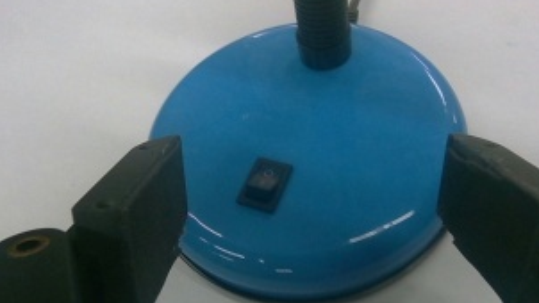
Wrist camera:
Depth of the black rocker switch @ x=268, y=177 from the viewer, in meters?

roughly 0.148 m

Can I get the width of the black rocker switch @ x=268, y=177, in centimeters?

roughly 1.5 cm

